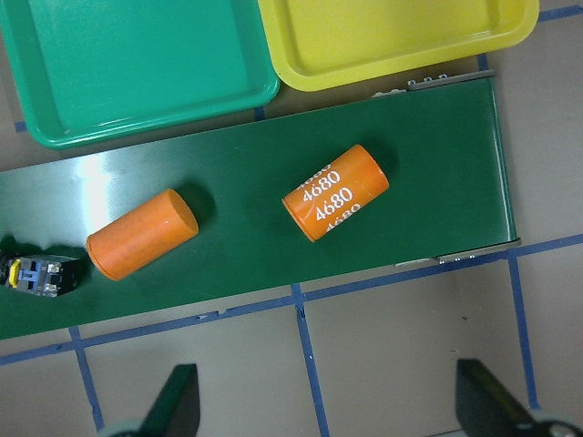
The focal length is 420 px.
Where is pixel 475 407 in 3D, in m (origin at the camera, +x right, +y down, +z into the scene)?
(0.056, 0.058, 0.129)

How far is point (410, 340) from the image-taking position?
46.2 cm

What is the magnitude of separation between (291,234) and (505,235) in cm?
19.2

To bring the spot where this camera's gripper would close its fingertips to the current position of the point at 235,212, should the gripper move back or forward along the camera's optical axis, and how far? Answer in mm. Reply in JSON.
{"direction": "forward", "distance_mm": 218}

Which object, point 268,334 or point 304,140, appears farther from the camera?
point 268,334

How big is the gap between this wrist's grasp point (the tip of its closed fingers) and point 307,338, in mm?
308

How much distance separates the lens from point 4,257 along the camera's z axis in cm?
36.8

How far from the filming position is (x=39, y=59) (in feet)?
1.381

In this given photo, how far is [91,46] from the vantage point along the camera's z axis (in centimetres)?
42.3

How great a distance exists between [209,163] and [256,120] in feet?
0.293

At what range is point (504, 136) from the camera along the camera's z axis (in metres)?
0.439

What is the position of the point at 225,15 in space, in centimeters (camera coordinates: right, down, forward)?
(-6.8, -20.3, 42.2)

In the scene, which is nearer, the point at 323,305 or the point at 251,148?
the point at 251,148

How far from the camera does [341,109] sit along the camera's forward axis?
0.370 meters

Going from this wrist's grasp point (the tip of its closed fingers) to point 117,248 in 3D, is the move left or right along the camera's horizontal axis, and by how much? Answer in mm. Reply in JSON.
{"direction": "left", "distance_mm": 158}

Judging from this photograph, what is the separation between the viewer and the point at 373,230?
1.248 feet

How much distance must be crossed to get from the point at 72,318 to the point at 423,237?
12.86 inches

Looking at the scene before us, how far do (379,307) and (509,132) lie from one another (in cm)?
22.8

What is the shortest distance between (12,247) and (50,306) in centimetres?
6.3

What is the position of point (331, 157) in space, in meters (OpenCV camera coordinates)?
(0.033, -0.055, 0.375)

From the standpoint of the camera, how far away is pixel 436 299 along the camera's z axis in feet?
1.501

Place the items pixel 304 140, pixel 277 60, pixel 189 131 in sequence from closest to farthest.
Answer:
pixel 304 140 < pixel 277 60 < pixel 189 131

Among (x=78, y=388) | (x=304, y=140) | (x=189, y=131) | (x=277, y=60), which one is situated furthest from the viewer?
(x=78, y=388)

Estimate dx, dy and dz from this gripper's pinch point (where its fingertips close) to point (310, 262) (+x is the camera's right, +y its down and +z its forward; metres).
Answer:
(0.003, -0.018, 0.221)

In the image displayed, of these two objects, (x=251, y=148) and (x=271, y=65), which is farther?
(x=271, y=65)

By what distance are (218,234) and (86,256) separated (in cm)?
12.2

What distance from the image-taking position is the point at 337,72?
404 mm
